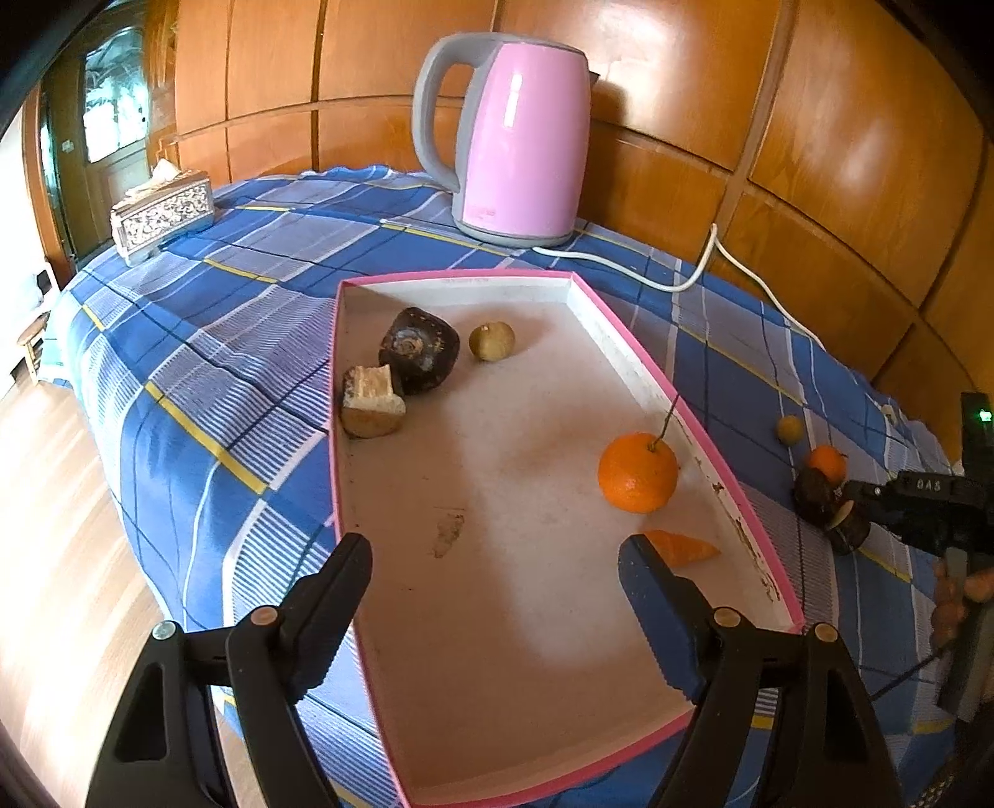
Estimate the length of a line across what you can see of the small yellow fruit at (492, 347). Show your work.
True size ≈ 2.5 cm
Edges: (492, 322), (492, 361)
Size in pixels = 361 - 322 = 39 px
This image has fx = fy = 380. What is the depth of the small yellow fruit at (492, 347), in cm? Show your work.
Distance from the camera = focal length · true size / size in pixels = 380 · 2.5 / 39 = 24.4 cm
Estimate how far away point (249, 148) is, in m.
0.592
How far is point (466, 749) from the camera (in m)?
0.107
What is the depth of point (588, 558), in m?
0.167
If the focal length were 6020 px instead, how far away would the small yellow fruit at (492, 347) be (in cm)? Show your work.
Distance from the camera = focal length · true size / size in pixels = 6020 · 2.5 / 39 = 385.9 cm
